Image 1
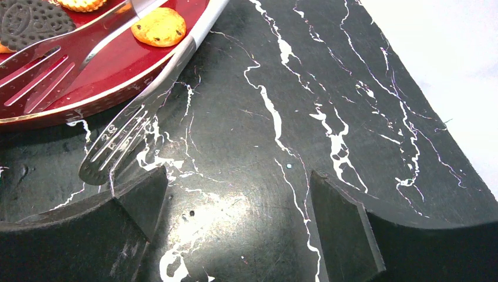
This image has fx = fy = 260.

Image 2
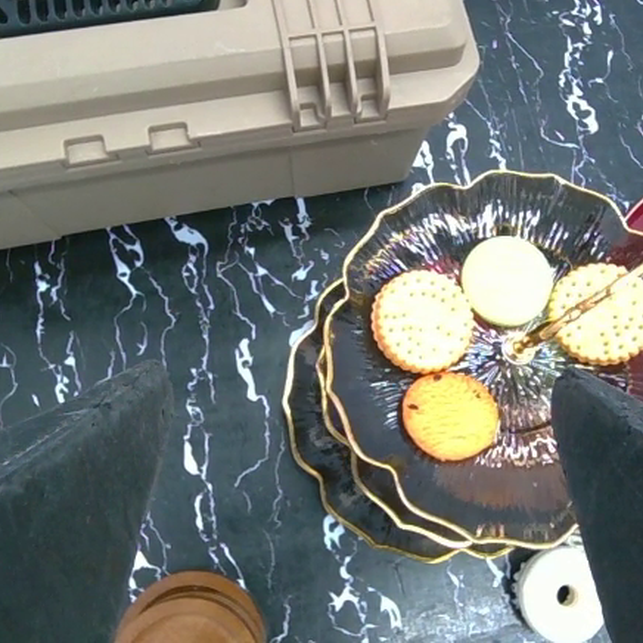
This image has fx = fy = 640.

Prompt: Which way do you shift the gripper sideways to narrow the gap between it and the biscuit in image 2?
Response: right

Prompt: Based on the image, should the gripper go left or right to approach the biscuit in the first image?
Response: left

